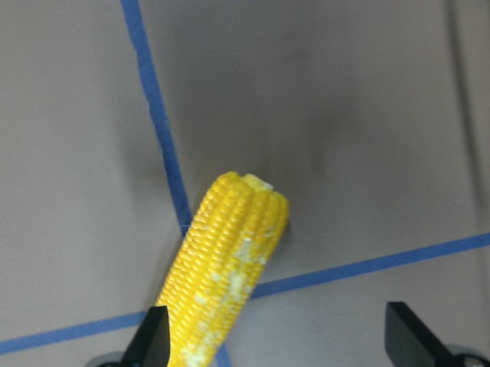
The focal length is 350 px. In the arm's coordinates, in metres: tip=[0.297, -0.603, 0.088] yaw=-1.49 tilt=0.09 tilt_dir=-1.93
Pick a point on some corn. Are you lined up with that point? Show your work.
Corn: at (239, 223)
Spot straight below the gripper: (260, 266)
Gap right in the picture ≈ -0.013 m
Gap up in the picture ≈ 0.029 m
Picture right, in the arm's axes = (cos(yaw), sin(yaw)) = (cos(-1.49), sin(-1.49)) = (0.081, -0.997)
Picture up, in the arm's axes = (-sin(yaw), cos(yaw)) = (0.997, 0.081)
Move = gap right * picture right + gap up * picture up = -0.013 * (0.081, -0.997) + 0.029 * (0.997, 0.081) = (0.028, 0.015) m
New position = tip + move = (0.297, -0.603) + (0.028, 0.015) = (0.325, -0.588) m
Distance to move = sqrt(0.028^2 + 0.015^2) = 0.032 m
Lined up (within 0.02 m)? 0.032 >= 0.02, so no
